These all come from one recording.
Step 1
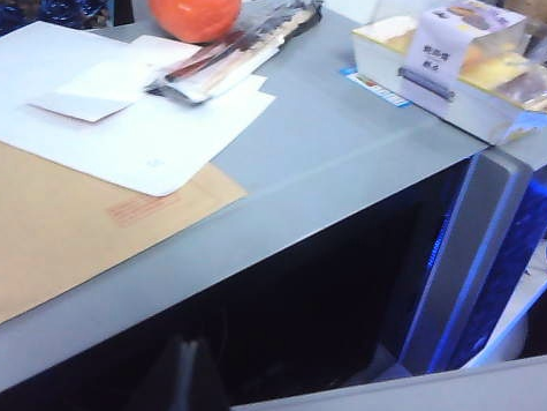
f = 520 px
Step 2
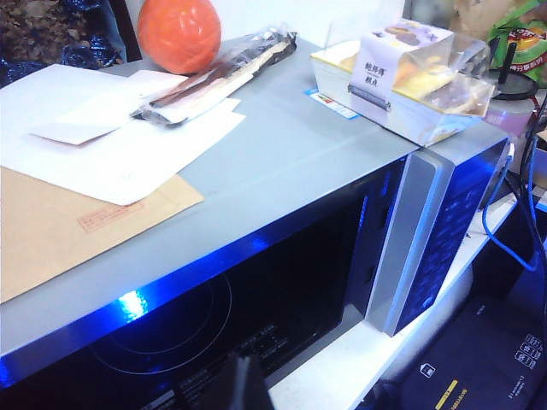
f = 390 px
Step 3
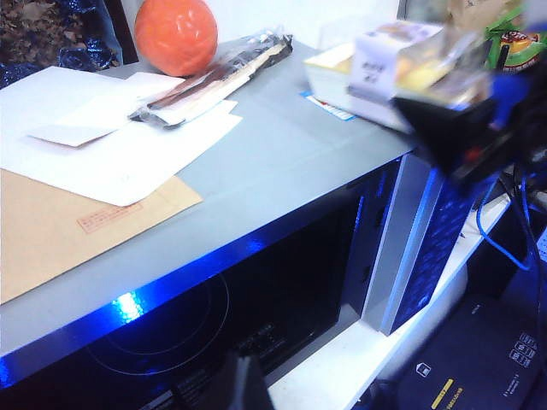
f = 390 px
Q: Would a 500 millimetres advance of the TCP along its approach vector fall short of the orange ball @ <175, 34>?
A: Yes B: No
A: B
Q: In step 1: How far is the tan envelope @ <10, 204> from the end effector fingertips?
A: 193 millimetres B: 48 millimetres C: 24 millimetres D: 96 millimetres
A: A
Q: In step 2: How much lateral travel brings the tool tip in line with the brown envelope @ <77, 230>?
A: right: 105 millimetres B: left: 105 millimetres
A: B
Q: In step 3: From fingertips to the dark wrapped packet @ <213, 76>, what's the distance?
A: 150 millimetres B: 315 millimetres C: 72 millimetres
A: B
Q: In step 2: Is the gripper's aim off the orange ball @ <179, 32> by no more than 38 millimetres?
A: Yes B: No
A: B
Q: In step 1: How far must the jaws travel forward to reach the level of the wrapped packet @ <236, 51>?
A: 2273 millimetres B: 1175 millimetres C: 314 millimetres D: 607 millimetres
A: C
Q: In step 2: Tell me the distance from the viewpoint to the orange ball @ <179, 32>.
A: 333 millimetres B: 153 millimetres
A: A
